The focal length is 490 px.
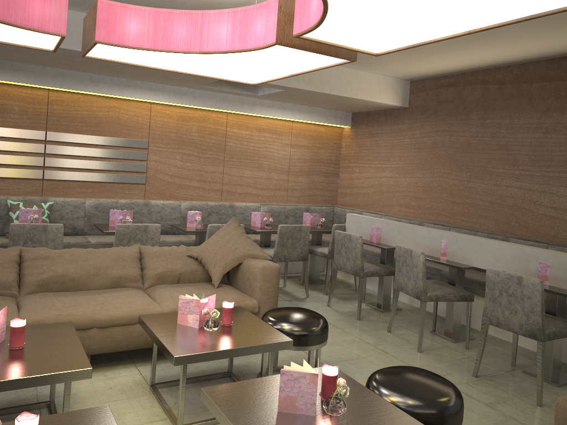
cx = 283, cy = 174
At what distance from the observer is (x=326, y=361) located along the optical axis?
3.43m

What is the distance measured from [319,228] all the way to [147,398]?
10.7 feet

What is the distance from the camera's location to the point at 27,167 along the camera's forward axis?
5.06m

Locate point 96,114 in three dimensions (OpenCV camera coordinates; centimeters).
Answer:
(-205, -65, 538)

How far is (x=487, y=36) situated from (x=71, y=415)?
3789 millimetres

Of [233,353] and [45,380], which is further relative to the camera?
[233,353]

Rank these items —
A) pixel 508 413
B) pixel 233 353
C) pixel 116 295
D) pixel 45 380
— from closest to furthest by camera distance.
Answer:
pixel 45 380
pixel 233 353
pixel 508 413
pixel 116 295

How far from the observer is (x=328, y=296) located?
5185mm

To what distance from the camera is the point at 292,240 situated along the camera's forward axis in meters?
4.97

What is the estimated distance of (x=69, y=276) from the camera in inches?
128

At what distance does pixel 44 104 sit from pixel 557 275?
492 cm

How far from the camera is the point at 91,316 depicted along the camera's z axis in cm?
291

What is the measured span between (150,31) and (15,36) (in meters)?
0.69

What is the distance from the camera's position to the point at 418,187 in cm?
577

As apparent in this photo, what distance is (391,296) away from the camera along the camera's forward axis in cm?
536

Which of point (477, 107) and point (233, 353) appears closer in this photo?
point (233, 353)

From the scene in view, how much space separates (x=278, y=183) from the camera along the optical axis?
6.59 metres

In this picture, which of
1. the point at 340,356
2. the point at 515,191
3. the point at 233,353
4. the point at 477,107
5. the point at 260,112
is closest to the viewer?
the point at 233,353

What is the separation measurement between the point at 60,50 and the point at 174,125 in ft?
6.19

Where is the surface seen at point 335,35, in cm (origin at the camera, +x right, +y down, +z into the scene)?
(22, -59, 208)

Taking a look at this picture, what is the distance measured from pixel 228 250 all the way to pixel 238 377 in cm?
95

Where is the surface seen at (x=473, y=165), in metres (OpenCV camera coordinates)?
(1.99, -0.09, 5.12)

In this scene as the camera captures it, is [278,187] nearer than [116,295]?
No
